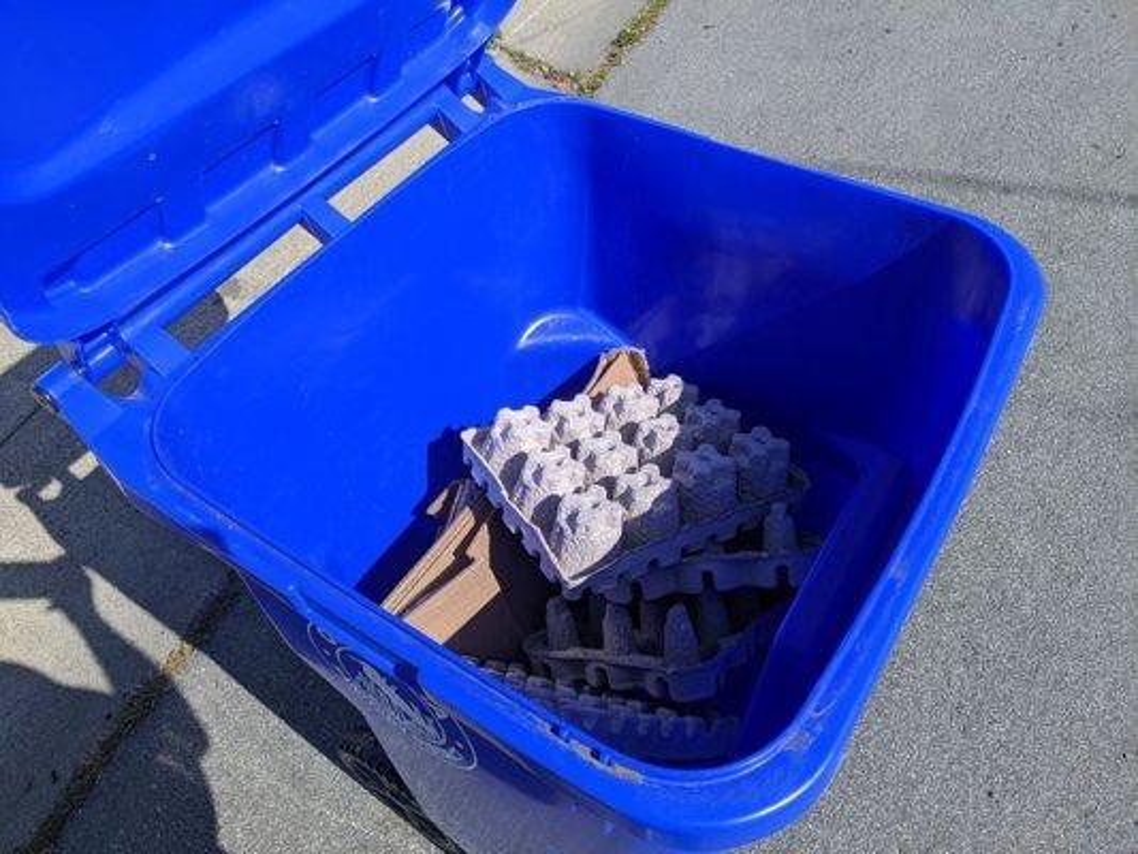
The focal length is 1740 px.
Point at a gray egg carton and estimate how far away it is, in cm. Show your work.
Pixel: (628, 479)
Edge pixels: (479, 483), (803, 475)
Span in pixels = sqrt((803 - 479)^2 + (483 - 475)^2) = 324 px
True span: about 27.6 cm
Distance from the camera = focal length * true span / span in pixels = 1740 * 27.6 / 324 = 148.2 cm
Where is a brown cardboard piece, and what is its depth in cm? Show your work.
Pixel: (487, 560)
Edge pixels: (436, 639), (622, 349)
Span in pixels = sqrt((622 - 436)^2 + (639 - 349)^2) = 345 px
True span: about 29.7 cm
Distance from the camera = focal length * true span / span in pixels = 1740 * 29.7 / 345 = 149.8 cm
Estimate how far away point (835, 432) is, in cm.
152.6
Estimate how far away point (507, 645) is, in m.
1.53
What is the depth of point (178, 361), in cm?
131.9
